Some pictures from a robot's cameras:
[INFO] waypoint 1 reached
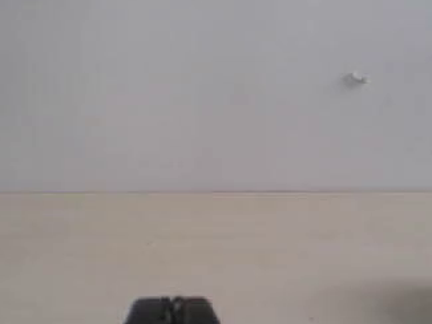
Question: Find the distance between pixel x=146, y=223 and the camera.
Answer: 64.5 centimetres from the camera.

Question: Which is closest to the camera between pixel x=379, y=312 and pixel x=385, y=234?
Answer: That's pixel x=379, y=312.

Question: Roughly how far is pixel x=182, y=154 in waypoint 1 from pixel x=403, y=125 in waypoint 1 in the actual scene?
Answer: About 22.6 centimetres, straight-line.

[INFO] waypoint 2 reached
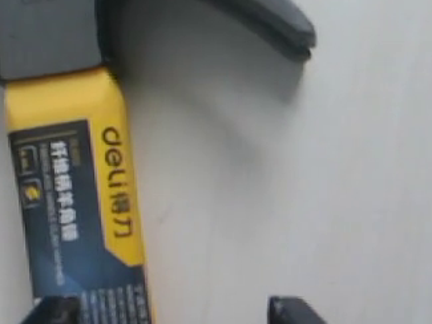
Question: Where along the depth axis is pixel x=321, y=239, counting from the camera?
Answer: Its depth is about 14.4 centimetres.

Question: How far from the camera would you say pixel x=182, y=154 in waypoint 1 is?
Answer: Its depth is about 69.0 centimetres.

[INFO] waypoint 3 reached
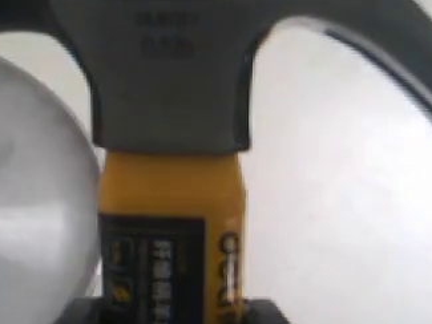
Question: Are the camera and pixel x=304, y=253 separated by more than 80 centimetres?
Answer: No

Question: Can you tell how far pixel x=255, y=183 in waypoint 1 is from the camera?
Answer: Pixel x=255, y=183 in waypoint 1 sits about 70.7 centimetres away.

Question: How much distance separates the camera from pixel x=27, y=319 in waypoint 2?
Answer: The camera is 10.2 centimetres from pixel x=27, y=319 in waypoint 2.

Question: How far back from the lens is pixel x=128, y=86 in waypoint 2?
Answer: I'd say 14.8 centimetres.

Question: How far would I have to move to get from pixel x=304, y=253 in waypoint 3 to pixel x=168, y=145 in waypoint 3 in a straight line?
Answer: Approximately 33.2 centimetres.

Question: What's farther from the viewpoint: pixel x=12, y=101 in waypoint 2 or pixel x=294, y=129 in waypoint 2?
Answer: Pixel x=294, y=129 in waypoint 2, by depth.

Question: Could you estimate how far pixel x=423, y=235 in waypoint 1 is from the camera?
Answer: Approximately 62.2 centimetres.

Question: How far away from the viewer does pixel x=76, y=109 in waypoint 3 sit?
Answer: Around 43.8 centimetres.

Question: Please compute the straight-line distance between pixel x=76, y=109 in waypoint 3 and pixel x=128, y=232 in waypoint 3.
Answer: I get 35.2 centimetres.

